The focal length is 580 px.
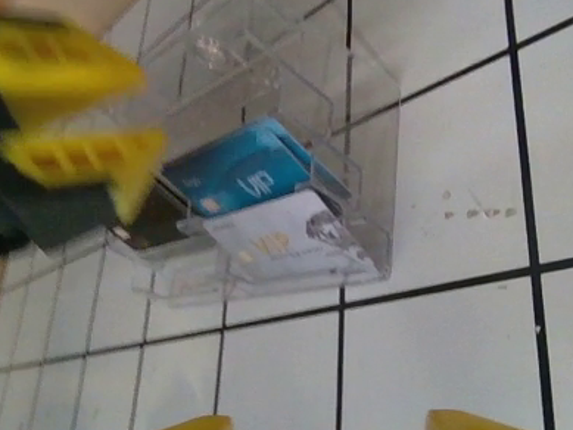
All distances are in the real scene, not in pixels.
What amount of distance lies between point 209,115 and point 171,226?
13.9 centimetres

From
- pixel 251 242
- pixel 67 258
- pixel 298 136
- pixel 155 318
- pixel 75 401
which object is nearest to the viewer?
pixel 298 136

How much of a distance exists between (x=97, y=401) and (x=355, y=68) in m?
0.319

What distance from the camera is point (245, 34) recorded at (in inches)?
17.00

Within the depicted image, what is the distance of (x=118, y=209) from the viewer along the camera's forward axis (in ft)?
0.756

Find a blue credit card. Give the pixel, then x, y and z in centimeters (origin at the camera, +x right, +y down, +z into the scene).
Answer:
[239, 164], at (-2.1, -2.3, 26.9)

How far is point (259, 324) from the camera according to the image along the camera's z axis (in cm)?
32.8

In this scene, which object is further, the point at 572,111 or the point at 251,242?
the point at 251,242

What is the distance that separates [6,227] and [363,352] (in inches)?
6.16

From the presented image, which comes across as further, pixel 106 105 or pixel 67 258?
pixel 67 258

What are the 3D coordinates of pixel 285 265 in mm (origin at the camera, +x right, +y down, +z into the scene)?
(-1, 26, 302)

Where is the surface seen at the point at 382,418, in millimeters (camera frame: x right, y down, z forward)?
(41, 87, 244)

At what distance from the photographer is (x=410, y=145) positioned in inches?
10.97

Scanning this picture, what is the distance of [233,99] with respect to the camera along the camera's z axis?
0.425 meters

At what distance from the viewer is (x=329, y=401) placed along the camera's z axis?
0.271 meters

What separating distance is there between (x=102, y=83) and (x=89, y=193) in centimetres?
5.7

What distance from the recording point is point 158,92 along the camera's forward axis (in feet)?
1.748

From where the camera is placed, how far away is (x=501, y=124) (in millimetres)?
242
